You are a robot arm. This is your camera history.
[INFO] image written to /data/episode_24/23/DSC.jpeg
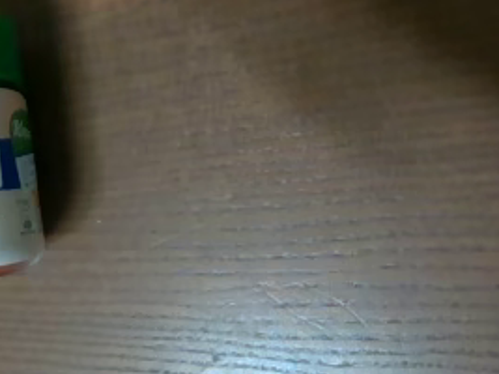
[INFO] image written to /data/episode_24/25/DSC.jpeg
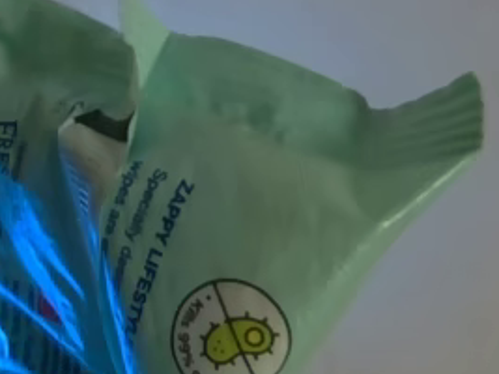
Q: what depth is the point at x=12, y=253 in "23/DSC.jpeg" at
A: 7.3 inches
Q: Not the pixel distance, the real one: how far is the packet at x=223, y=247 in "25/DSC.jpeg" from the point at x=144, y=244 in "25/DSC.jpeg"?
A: 0.4 inches
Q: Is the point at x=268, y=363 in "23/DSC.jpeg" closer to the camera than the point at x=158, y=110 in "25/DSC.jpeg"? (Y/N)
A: N
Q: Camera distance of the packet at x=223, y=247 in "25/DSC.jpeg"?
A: 3.2 inches
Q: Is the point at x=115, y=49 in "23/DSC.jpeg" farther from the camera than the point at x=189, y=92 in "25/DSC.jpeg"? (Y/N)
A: Y
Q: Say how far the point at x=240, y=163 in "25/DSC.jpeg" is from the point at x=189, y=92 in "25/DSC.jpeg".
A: 0.6 inches
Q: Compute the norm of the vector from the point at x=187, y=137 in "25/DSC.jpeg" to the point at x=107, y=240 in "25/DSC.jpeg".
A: 0.7 inches
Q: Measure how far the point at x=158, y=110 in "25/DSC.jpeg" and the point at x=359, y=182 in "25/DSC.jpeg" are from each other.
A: 1.2 inches
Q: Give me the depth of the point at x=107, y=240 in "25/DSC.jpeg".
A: 3.3 inches
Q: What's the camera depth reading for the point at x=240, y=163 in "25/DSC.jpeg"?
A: 3.4 inches
